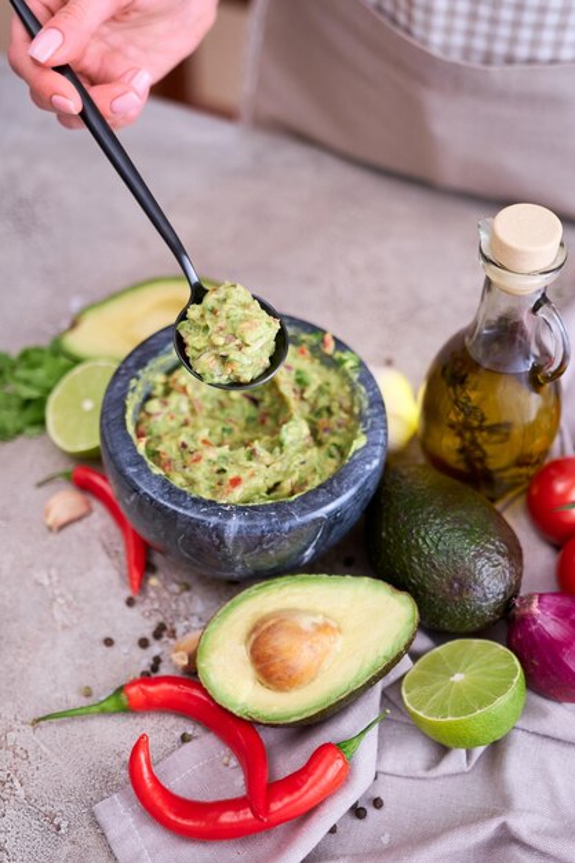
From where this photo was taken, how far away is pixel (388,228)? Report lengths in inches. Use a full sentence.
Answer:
The z-distance from the camera to pixel (388,228) is 39.3 inches.
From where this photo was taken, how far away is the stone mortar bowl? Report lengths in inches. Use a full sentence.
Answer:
The z-distance from the camera to the stone mortar bowl is 27.6 inches.
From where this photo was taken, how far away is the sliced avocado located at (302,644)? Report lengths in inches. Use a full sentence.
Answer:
The z-distance from the camera to the sliced avocado located at (302,644) is 27.0 inches.
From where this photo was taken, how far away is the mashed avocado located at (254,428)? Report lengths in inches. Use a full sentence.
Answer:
The z-distance from the camera to the mashed avocado located at (254,428) is 30.4 inches.
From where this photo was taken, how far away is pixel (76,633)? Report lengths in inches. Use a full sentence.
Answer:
The z-distance from the camera to pixel (76,633) is 30.3 inches.
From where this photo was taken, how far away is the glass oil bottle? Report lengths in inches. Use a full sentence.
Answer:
The z-distance from the camera to the glass oil bottle is 29.5 inches.
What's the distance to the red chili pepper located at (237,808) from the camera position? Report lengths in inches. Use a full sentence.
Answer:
Seen from the camera, the red chili pepper located at (237,808) lies at a depth of 26.9 inches.
